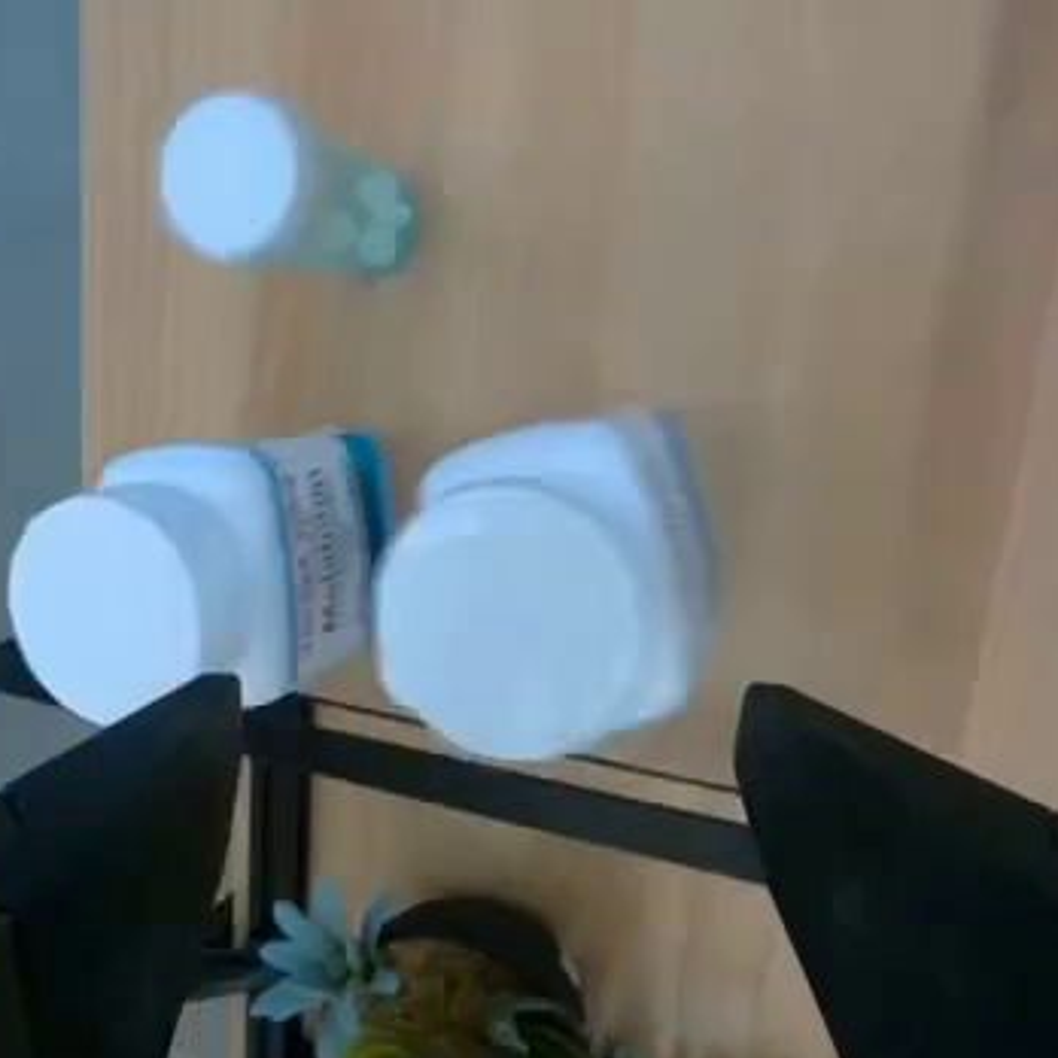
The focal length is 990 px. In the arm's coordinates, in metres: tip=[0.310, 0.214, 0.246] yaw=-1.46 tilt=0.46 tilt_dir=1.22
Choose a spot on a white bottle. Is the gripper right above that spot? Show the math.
White bottle: at (548, 588)
Spot straight below the gripper: (557, 671)
Offset right in the picture ≈ -0.002 m
Offset up in the picture ≈ 0.011 m
Picture right, in the arm's axes = (cos(yaw), sin(yaw)) = (cos(-1.46), sin(-1.46)) = (0.111, -0.994)
Picture up, in the arm's axes = (-sin(yaw), cos(yaw)) = (0.994, 0.111)
Move = offset right × picture right + offset up × picture up = -0.002 × (0.111, -0.994) + 0.011 × (0.994, 0.111) = (0.011, 0.003) m
Target = tip + move = (0.310, 0.214) + (0.011, 0.003) = (0.321, 0.217) m
Distance to move = √(0.011² + 0.003²) = 0.011 m
Lined up (within 0.02 m)? 0.011 < 0.02, so yes
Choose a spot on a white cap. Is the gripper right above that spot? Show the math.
White cap: at (129, 606)
Spot straight below the gripper: (557, 671)
Offset right in the picture ≈ -0.069 m
Offset up in the picture ≈ 0.004 m
Picture right, in the arm's axes = (cos(yaw), sin(yaw)) = (cos(-1.46), sin(-1.46)) = (0.111, -0.994)
Picture up, in the arm's axes = (-sin(yaw), cos(yaw)) = (0.994, 0.111)
Move = offset right × picture right + offset up × picture up = -0.069 × (0.111, -0.994) + 0.004 × (0.994, 0.111) = (-0.004, 0.069) m
Target = tip + move = (0.310, 0.214) + (-0.004, 0.069) = (0.306, 0.283) m
Distance to move = √((-0.004)² + 0.069²) = 0.069 m
Lined up (within 0.02 m)? 0.069 ≥ 0.02, so no
